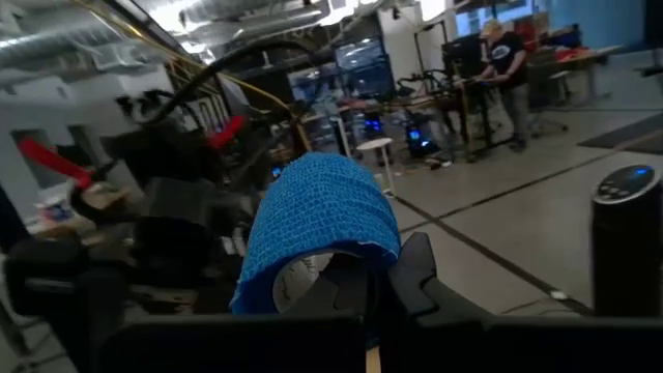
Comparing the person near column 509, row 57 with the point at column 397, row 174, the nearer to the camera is the person near column 509, row 57.
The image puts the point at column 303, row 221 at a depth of 0.3 ft.
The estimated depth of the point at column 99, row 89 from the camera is 15.9 ft.
